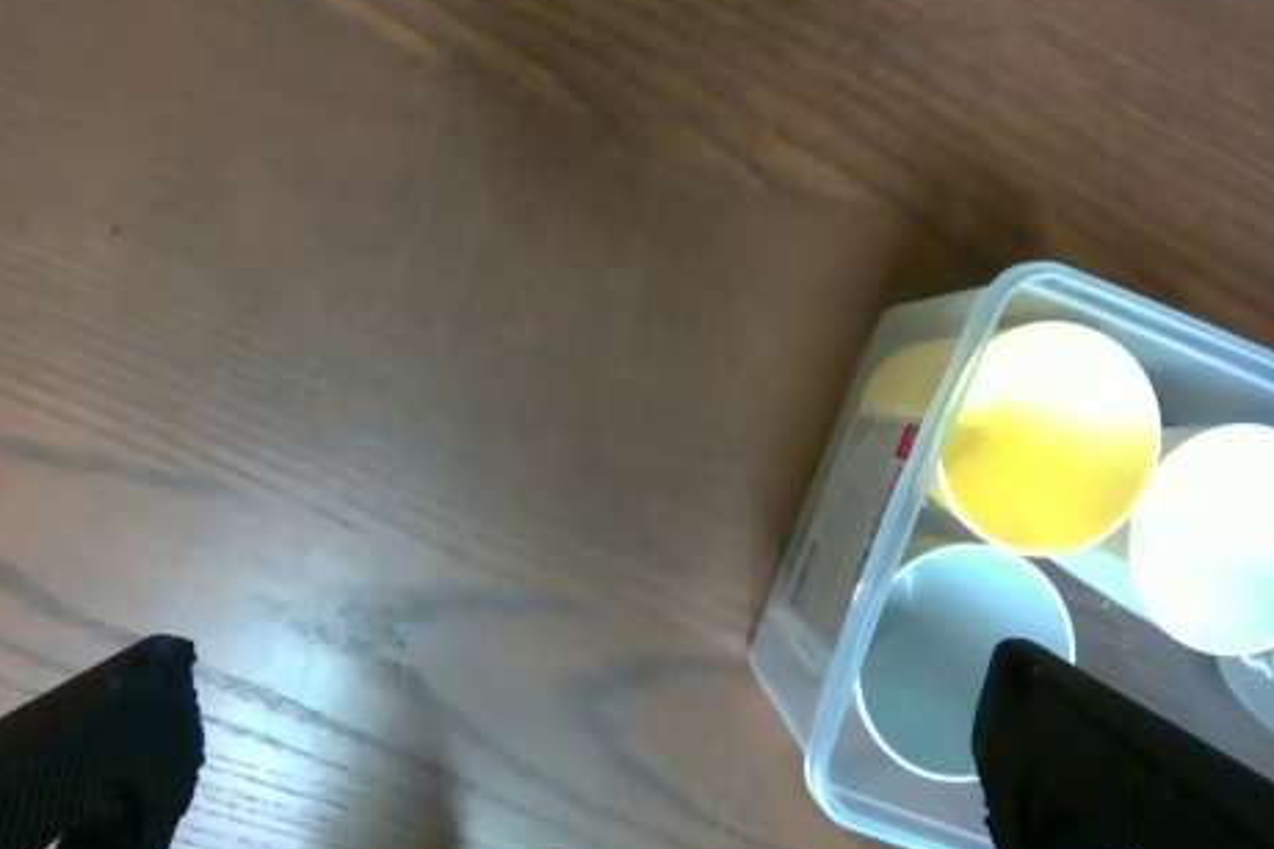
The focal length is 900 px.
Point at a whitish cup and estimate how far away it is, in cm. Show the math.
Location: (971, 598)
Edge pixels: (880, 745), (1028, 562)
Apparent size = √((1028 − 880)² + (745 − 562)²) = 235 px
Real size ≈ 7.7 cm
Distance = focal length × real size / apparent size = 900 × 7.7 / 235 = 29.5 cm
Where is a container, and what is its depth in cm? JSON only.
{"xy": [1222, 380], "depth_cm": 30.8}
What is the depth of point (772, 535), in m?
0.369
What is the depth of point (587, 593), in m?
0.359
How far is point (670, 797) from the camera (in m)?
0.367
